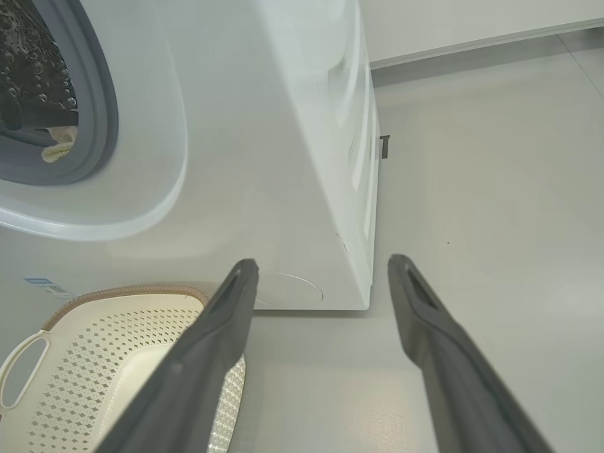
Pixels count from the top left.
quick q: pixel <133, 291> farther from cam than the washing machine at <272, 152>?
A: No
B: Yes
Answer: B
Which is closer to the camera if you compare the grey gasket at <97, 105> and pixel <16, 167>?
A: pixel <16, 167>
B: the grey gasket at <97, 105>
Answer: B
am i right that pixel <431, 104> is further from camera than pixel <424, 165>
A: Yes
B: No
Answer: A
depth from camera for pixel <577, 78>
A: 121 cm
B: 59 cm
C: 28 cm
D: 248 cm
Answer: B
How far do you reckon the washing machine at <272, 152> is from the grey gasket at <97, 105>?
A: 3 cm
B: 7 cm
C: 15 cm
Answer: C
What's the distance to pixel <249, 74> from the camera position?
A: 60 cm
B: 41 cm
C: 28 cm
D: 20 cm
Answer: D
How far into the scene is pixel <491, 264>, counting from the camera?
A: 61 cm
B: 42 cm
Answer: B
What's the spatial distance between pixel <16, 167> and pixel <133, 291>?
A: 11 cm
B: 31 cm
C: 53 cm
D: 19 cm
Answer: D
